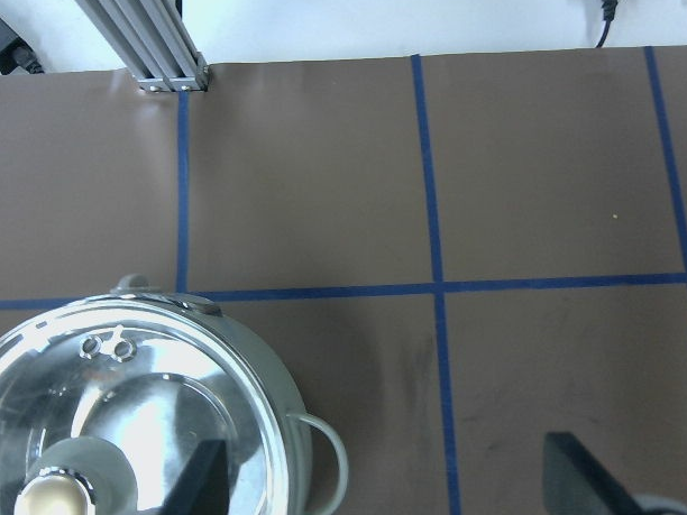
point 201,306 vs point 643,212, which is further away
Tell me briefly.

Point 643,212 is further.

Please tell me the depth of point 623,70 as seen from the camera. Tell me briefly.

520 millimeters or so.

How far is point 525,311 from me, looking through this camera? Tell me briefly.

It's about 481 millimeters away.

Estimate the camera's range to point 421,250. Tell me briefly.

Close to 493 millimeters.

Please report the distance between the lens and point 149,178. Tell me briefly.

Around 512 millimeters.

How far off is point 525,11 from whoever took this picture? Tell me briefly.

Estimated at 538 millimeters.

